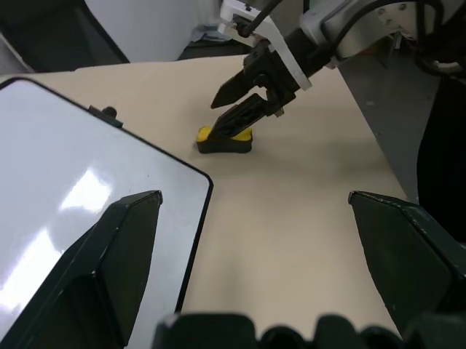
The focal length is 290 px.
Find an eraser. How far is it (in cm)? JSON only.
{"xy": [240, 143], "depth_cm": 33.7}
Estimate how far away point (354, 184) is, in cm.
29.8
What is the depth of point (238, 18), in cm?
24.6
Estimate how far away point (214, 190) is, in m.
0.300
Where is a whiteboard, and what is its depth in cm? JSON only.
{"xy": [70, 163], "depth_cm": 22.5}
